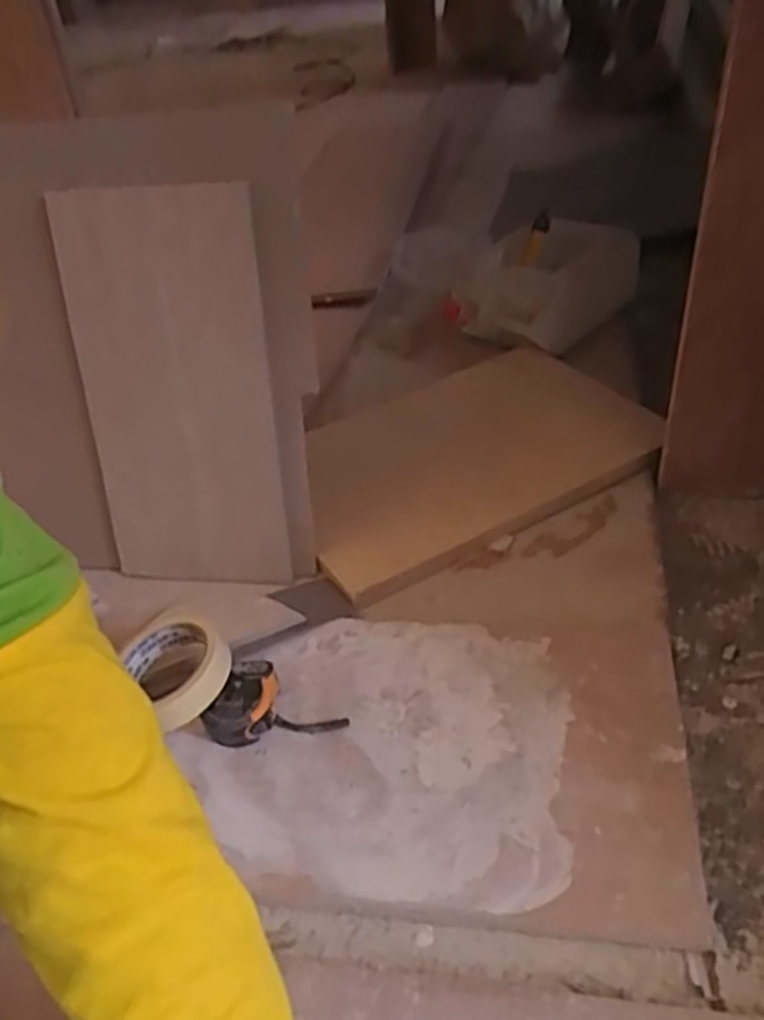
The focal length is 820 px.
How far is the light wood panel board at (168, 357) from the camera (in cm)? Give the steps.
Edge pixels: (145, 186), (191, 578)
Actual size ≈ 35.3 cm
Size in pixels = sqrt((191 - 145)^2 + (578 - 186)^2) = 395 px
Distance from the camera = focal length * actual size / size in pixels = 820 * 35.3 / 395 = 73.3 cm
